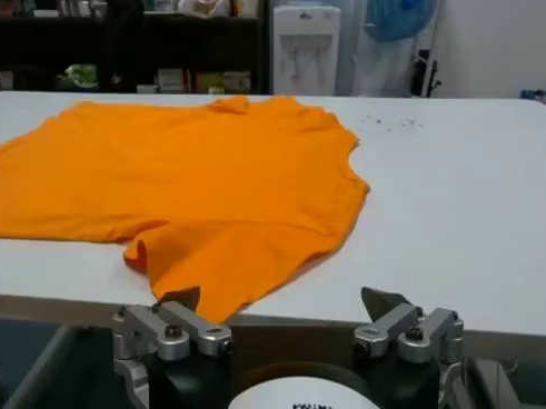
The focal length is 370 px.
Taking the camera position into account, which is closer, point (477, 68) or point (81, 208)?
point (81, 208)

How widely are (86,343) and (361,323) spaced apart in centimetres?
111.6

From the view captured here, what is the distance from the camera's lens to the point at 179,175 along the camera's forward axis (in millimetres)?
470

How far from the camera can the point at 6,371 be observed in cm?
96.6

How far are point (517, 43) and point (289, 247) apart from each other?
7.364 feet

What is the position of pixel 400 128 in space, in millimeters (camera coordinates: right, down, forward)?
(214, -128, 616)

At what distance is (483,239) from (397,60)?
1918 millimetres

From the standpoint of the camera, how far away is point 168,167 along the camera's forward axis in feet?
1.60

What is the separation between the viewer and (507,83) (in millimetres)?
2052

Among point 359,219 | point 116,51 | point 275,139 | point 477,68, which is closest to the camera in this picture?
point 359,219

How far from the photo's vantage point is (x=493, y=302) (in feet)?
0.96

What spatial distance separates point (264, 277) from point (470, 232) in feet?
0.72

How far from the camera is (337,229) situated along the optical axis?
366mm

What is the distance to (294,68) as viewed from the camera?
1741mm

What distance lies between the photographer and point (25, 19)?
70.06 inches

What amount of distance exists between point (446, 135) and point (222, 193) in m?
0.39

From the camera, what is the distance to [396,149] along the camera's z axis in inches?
21.34

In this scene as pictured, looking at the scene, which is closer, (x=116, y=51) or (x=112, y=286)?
(x=112, y=286)

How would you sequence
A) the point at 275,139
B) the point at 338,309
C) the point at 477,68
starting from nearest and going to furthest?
the point at 338,309 → the point at 275,139 → the point at 477,68

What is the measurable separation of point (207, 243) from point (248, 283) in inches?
2.51

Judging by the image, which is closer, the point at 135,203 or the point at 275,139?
the point at 135,203

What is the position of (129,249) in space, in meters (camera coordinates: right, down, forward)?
(-0.128, 0.040, 0.322)

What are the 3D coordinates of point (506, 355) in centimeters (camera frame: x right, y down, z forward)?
(17.5, 11.3, 27.5)
